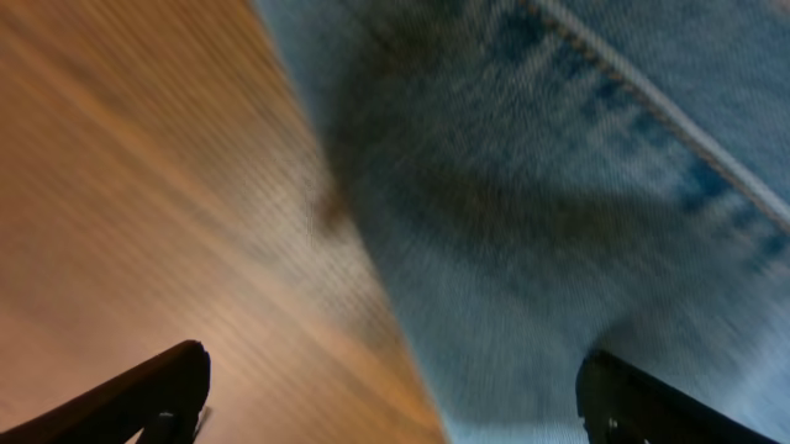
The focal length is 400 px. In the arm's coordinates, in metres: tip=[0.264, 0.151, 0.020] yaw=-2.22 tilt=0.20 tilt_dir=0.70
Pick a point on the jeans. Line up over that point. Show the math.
Jeans: pixel (552, 133)
Spot straight below the gripper: (412, 295)
Offset right in the picture ≈ 0.033 m
Offset up in the picture ≈ 0.051 m
Picture right, in the arm's axes = (cos(yaw), sin(yaw)) = (cos(-2.22), sin(-2.22)) = (-0.605, -0.797)
Picture up, in the arm's axes = (-sin(yaw), cos(yaw)) = (0.797, -0.605)
Move = offset right × picture right + offset up × picture up = 0.033 × (-0.605, -0.797) + 0.051 × (0.797, -0.605) = (0.021, -0.057) m
Target = tip + move = (0.264, 0.151) + (0.021, -0.057) = (0.285, 0.094) m
Length of the move = √(0.021² + (-0.057)²) = 0.061 m
Lined up before moving (within 0.02 m)? 0.061 ≥ 0.02, so no
